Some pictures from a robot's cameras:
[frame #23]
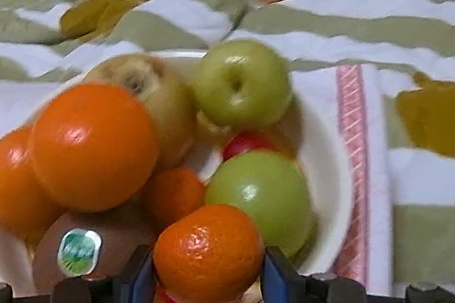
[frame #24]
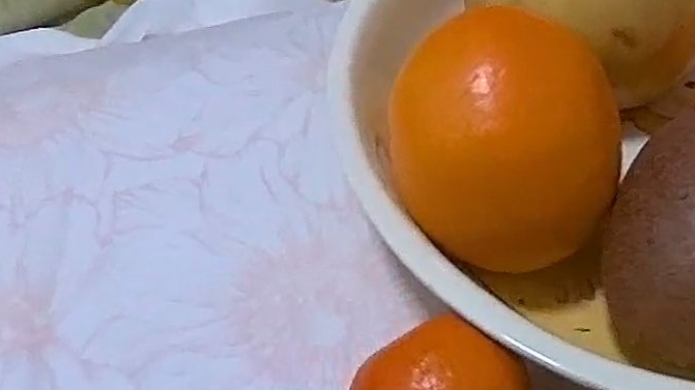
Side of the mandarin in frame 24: right.
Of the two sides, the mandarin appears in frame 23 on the left.
